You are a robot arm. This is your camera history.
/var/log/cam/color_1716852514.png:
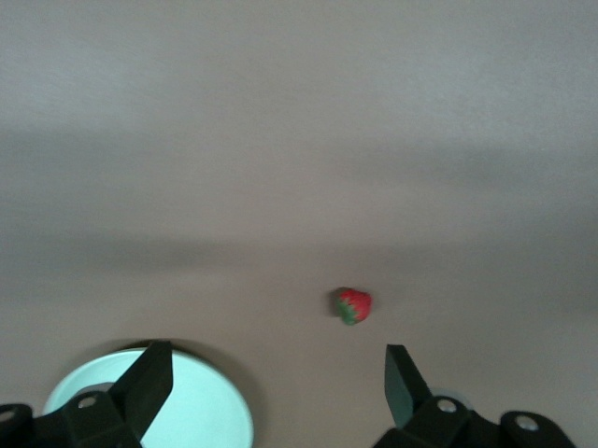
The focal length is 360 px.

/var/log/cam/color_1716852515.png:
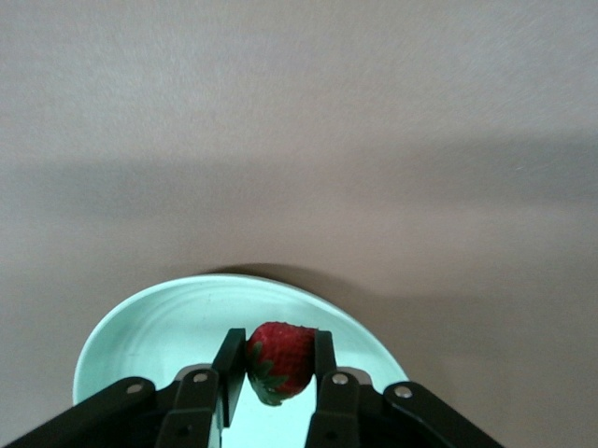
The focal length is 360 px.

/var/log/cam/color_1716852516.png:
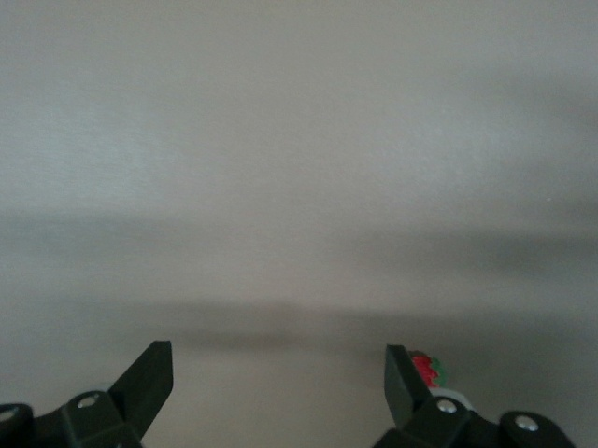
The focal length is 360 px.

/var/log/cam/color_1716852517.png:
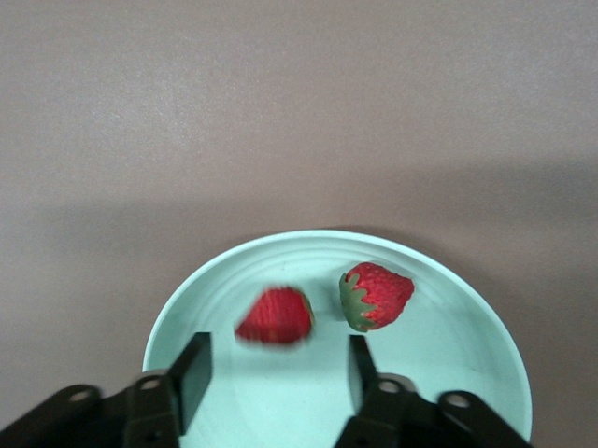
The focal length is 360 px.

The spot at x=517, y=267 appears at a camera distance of 0.18 meters.
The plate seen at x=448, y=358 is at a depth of 0.19 meters.
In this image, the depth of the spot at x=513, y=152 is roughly 0.17 meters.
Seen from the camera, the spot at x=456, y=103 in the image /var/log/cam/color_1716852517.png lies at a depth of 0.17 meters.
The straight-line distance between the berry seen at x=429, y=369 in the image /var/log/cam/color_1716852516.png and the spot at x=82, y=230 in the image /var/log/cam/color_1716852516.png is 0.27 meters.
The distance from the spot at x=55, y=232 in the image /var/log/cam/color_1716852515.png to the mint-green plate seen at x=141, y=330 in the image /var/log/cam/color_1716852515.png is 0.07 meters.
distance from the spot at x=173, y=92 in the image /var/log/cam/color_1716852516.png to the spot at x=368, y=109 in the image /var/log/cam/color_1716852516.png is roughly 0.14 meters
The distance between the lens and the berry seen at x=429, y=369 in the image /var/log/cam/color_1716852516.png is 0.26 meters.
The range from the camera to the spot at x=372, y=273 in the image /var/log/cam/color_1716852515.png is 0.18 meters.
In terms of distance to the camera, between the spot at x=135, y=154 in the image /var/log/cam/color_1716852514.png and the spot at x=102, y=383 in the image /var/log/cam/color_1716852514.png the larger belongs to the spot at x=102, y=383 in the image /var/log/cam/color_1716852514.png.
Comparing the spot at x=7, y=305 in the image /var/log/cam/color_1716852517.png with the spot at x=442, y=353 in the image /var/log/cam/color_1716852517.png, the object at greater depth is the spot at x=7, y=305 in the image /var/log/cam/color_1716852517.png.
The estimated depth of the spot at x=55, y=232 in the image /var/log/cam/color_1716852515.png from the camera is 0.21 meters.
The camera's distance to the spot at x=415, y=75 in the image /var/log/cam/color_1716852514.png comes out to 0.30 meters.
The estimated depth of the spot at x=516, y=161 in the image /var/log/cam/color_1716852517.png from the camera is 0.17 meters.
